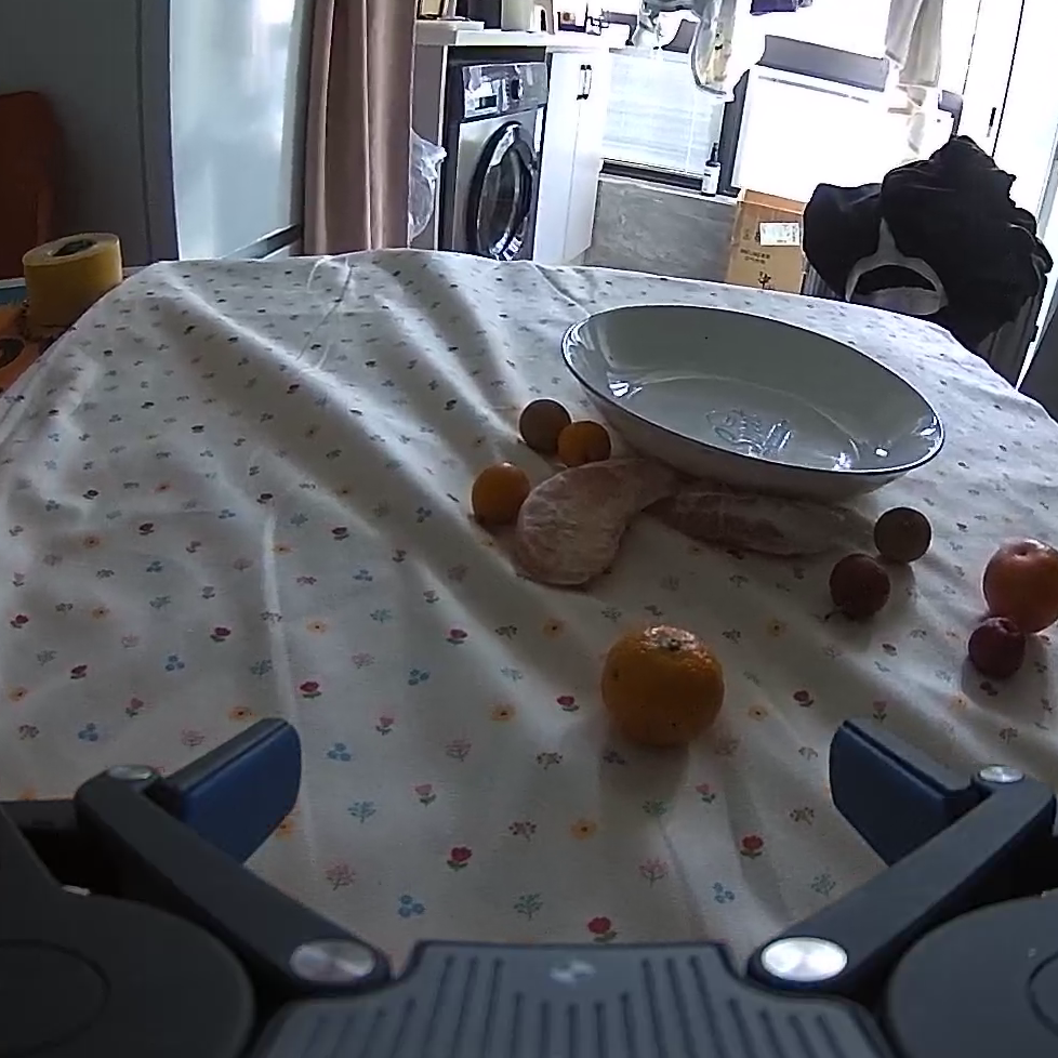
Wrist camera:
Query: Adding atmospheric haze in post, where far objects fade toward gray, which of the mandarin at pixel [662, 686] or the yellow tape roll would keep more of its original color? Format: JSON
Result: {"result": "the mandarin"}
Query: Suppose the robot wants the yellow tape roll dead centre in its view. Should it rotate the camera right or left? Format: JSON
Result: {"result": "left"}
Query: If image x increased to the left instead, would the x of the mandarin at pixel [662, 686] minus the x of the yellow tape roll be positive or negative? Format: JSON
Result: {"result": "negative"}
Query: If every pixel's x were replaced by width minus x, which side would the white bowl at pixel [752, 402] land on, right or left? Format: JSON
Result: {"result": "left"}
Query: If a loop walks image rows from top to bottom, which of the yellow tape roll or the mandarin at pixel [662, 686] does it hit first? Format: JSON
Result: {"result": "the yellow tape roll"}
